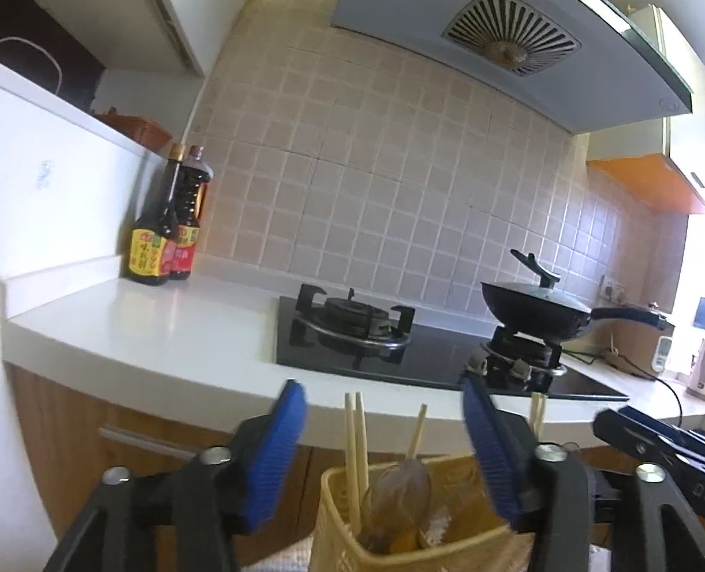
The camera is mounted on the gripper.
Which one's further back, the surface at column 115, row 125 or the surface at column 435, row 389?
The surface at column 115, row 125.
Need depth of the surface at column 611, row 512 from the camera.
Roughly 60 mm.
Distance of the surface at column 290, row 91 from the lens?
Roughly 825 mm.
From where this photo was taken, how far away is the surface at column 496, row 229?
Roughly 995 mm.
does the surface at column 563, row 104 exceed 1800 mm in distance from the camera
No.
